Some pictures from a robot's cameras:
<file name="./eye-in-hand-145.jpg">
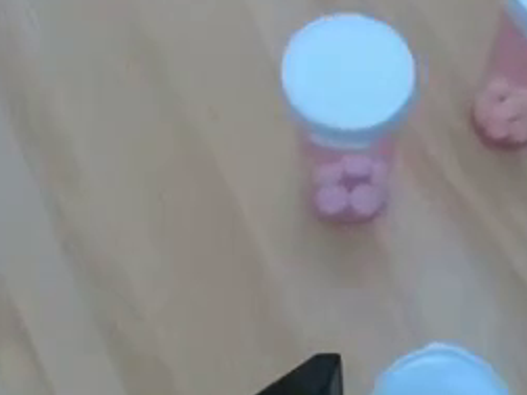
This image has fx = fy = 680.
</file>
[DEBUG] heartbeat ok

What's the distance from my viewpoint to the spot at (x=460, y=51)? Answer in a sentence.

From the lens, the spot at (x=460, y=51) is about 20.4 centimeters away.

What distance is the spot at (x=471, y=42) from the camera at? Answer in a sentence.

As far as I can tell, the spot at (x=471, y=42) is 20.5 centimeters from the camera.

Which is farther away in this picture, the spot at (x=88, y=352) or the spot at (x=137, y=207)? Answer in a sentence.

Checking the spot at (x=88, y=352) against the spot at (x=137, y=207), the farther from the camera turns out to be the spot at (x=88, y=352).

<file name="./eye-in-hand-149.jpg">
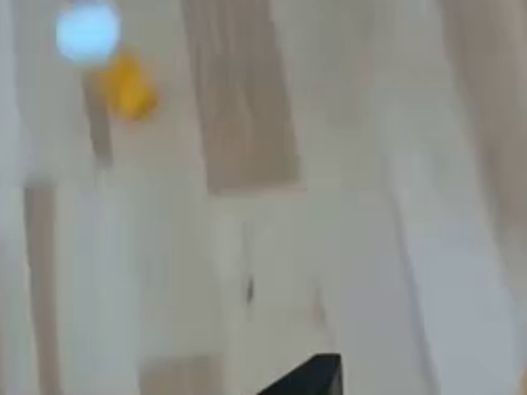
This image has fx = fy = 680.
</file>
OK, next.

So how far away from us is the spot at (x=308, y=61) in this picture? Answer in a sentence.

As far as I can tell, the spot at (x=308, y=61) is 36.9 centimeters from the camera.

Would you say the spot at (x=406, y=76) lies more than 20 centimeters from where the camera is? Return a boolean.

True

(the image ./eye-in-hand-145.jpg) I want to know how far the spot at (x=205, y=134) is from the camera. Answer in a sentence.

The camera is separated from the spot at (x=205, y=134) by 20.4 centimeters.

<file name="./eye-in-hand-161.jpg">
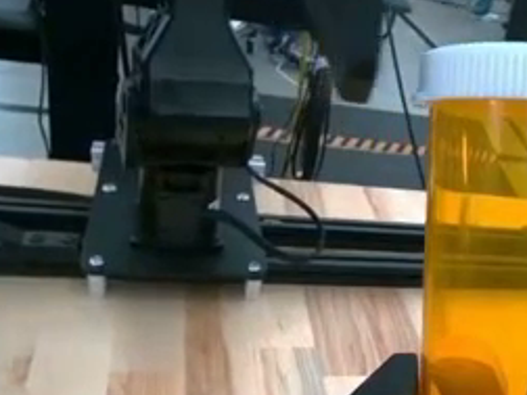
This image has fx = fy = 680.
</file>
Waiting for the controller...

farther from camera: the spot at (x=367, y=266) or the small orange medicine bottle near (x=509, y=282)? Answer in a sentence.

As for the spot at (x=367, y=266) and the small orange medicine bottle near (x=509, y=282), the farther away is the spot at (x=367, y=266).

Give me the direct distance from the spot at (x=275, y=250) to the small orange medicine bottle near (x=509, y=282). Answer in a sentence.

In the real scene, the spot at (x=275, y=250) and the small orange medicine bottle near (x=509, y=282) are separated by 45.5 centimeters, point to point.

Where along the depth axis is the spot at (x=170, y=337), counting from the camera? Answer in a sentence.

The distance between the lens and the spot at (x=170, y=337) is 47.0 centimeters.

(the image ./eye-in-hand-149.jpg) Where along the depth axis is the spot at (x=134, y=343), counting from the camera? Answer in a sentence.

As far as I can tell, the spot at (x=134, y=343) is 33.1 centimeters from the camera.

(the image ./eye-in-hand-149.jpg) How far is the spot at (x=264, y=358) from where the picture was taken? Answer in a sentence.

The spot at (x=264, y=358) lies at roughly 31.9 centimeters from the camera.

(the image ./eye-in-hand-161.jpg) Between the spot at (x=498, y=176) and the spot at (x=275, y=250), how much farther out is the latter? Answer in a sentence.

Along the viewing axis, the spot at (x=275, y=250) lies beyond the spot at (x=498, y=176) by 45.4 centimeters.

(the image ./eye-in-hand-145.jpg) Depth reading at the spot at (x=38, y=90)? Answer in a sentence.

The spot at (x=38, y=90) is at a depth of 21.5 centimeters.

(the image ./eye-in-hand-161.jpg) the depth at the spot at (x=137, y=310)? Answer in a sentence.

From the lens, the spot at (x=137, y=310) is about 49.2 centimeters away.

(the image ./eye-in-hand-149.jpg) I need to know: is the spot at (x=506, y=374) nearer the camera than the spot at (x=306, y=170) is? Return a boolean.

True

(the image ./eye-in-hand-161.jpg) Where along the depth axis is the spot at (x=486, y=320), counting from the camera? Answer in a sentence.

From the lens, the spot at (x=486, y=320) is about 8.7 centimeters away.

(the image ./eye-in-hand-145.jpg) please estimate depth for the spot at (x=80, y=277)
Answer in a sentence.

The camera is separated from the spot at (x=80, y=277) by 19.3 centimeters.

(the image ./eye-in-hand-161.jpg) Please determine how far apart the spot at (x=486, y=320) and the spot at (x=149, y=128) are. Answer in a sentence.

The distance from the spot at (x=486, y=320) to the spot at (x=149, y=128) is 38.8 centimeters.

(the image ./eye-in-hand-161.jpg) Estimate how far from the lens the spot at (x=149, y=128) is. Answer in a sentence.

The spot at (x=149, y=128) is at a depth of 45.9 centimeters.

